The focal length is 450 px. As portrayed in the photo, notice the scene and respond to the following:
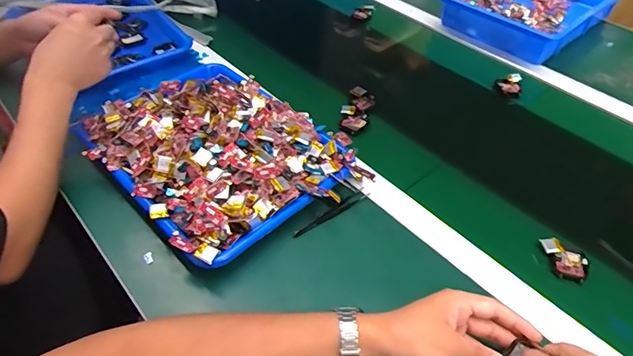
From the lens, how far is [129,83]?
0.727 m

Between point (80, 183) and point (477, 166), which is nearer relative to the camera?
point (80, 183)

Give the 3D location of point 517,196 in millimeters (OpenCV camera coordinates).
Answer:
(551, 52, 1234)

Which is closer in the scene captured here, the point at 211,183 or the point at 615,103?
the point at 211,183

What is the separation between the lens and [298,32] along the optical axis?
5.622ft

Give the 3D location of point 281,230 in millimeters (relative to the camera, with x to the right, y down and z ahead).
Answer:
(-40, 61, 525)

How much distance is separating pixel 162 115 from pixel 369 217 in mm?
307

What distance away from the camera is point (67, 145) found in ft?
1.932

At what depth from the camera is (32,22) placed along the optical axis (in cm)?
70.3

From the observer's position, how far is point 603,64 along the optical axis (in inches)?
37.14

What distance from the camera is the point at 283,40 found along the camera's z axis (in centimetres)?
169.4

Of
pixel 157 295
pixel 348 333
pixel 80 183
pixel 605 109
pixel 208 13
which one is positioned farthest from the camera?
pixel 208 13

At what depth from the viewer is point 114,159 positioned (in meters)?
0.561

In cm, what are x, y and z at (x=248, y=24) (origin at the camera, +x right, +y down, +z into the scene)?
(-23.3, -53.0, 155.0)

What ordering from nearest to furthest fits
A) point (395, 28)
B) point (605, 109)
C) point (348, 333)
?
1. point (348, 333)
2. point (605, 109)
3. point (395, 28)

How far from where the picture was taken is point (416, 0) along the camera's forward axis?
1009 mm

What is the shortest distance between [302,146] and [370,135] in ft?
0.401

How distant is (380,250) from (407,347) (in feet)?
0.679

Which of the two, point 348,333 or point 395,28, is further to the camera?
point 395,28

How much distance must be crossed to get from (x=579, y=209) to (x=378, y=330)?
0.970 m

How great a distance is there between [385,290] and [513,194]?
31.53 inches

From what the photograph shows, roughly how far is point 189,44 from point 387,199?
17.92 inches

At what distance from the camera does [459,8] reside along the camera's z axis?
0.859m
